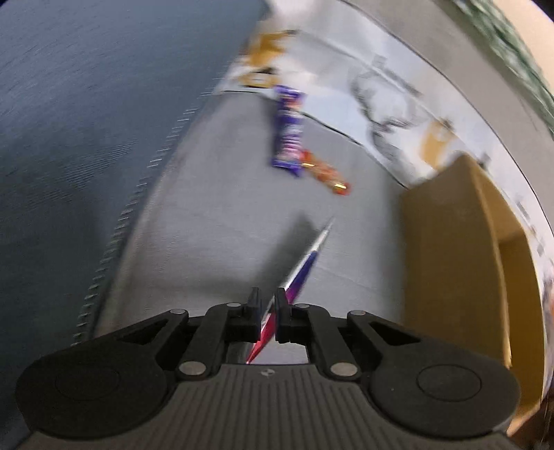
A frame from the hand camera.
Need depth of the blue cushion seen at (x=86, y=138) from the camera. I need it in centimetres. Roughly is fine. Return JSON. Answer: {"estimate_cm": 7}
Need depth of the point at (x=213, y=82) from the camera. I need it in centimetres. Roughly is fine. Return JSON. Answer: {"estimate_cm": 24}
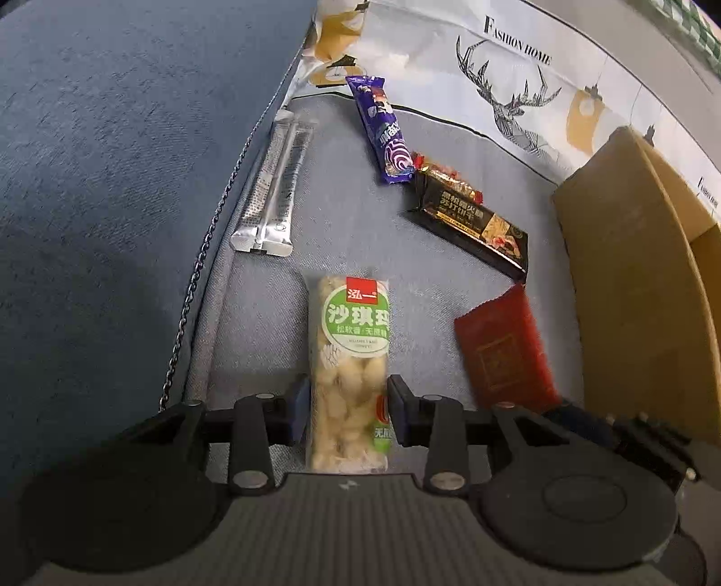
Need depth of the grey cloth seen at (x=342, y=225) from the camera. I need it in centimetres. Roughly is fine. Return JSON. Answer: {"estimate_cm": 23}
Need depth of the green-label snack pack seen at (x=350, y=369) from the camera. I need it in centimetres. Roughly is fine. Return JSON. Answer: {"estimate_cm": 16}
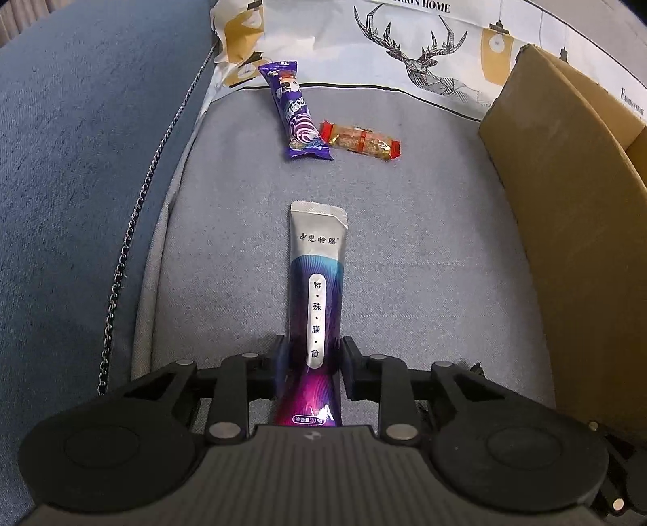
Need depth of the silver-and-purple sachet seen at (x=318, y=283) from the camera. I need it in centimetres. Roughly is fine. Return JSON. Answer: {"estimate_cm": 17}
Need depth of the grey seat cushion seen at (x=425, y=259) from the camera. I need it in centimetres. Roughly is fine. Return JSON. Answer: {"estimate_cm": 20}
